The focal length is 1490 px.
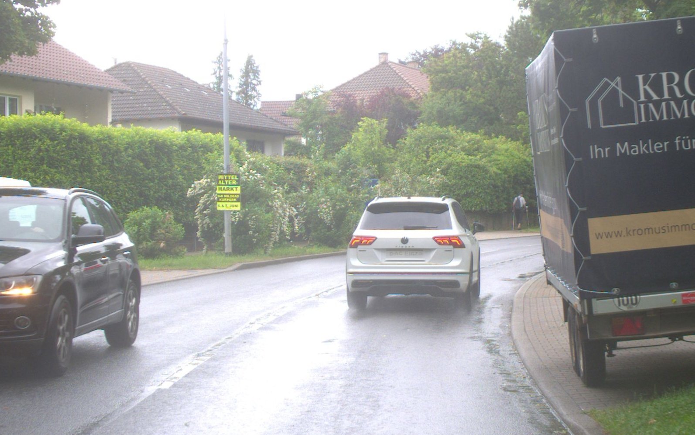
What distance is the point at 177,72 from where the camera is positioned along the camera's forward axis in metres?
77.4

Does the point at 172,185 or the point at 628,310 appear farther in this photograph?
the point at 172,185

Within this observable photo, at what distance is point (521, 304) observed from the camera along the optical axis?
2304 centimetres

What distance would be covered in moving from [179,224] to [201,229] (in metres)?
8.26

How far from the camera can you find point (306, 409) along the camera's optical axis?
36.9 feet

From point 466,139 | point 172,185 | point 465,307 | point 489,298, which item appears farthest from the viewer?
point 466,139

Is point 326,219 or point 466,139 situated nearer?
point 326,219

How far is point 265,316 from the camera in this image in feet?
66.3

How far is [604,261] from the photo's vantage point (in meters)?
10.9

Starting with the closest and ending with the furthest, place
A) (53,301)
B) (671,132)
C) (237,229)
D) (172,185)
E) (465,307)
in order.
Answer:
(671,132) → (53,301) → (465,307) → (237,229) → (172,185)

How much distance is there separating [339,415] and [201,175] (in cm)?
3070

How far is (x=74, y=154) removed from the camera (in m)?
36.0

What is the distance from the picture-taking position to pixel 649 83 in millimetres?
10874

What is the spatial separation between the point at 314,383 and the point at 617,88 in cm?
380

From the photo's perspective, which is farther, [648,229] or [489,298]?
[489,298]

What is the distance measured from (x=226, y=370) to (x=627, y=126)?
494 centimetres

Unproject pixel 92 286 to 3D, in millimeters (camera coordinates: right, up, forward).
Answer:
(-2375, -636, 13896)

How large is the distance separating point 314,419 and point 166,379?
2527 millimetres

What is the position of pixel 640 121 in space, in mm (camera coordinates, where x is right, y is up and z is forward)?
(2119, 692, 10840)

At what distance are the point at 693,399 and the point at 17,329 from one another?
5.72 metres

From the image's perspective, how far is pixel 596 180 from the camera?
10.9 meters

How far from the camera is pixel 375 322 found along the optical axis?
19.8 metres

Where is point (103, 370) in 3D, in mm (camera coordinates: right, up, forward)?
(-2227, -1387, 13620)
